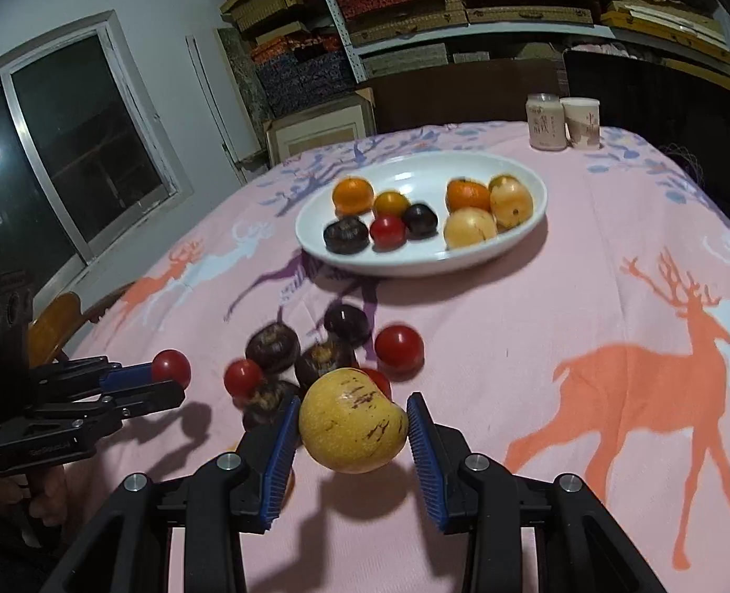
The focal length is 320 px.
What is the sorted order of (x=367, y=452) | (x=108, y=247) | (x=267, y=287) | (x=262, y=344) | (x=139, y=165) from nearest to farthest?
(x=367, y=452) < (x=262, y=344) < (x=267, y=287) < (x=108, y=247) < (x=139, y=165)

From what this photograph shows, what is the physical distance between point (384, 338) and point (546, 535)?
5.59 inches

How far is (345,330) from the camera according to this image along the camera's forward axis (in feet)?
0.702

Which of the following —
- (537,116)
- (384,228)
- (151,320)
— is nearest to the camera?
(384,228)

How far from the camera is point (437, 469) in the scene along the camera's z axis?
7.5cm

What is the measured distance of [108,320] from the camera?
37.1cm

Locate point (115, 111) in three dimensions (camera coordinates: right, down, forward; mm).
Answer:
(-1172, -919, 1001)

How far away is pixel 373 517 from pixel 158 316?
0.354 m

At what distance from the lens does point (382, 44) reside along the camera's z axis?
1.123m

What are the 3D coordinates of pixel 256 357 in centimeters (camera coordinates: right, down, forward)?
(-7.6, 4.2, 21.4)

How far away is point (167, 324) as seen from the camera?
304 millimetres

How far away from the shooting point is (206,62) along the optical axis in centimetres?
120.4

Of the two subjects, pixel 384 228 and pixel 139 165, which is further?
pixel 139 165

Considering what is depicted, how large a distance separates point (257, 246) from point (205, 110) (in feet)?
4.680

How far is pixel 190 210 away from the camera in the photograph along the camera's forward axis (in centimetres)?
136.6

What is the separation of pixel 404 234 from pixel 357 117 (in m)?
1.317

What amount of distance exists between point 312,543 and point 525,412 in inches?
5.03

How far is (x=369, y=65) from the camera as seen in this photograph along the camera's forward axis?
1242mm

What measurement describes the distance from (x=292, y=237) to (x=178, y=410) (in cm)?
24.4

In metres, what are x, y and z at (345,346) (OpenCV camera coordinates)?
(-0.012, 0.031, 0.200)

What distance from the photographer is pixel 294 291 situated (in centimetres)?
29.8

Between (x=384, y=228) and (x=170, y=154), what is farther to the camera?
(x=170, y=154)

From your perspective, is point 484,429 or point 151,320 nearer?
point 484,429
